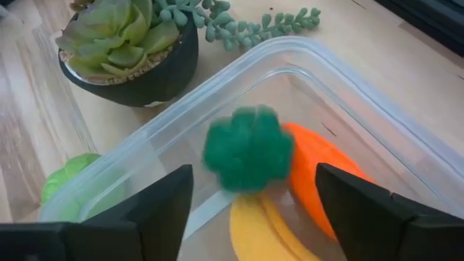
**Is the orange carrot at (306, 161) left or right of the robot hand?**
Right

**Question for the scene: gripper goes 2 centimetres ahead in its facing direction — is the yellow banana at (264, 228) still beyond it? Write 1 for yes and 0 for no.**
0

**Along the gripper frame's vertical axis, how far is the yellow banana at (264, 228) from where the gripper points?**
4.1 centimetres down

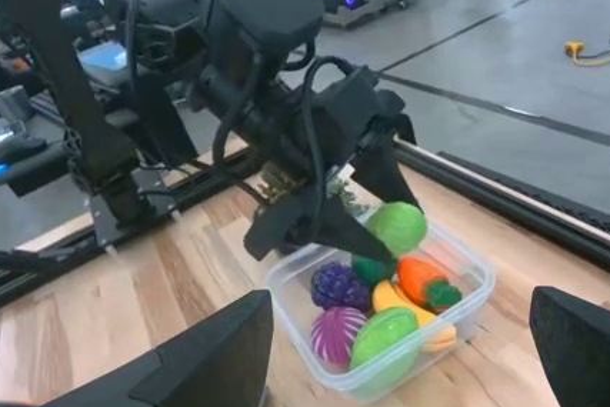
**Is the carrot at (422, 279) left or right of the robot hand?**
Right

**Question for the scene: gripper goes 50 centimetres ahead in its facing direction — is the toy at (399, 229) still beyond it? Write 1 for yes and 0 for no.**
0

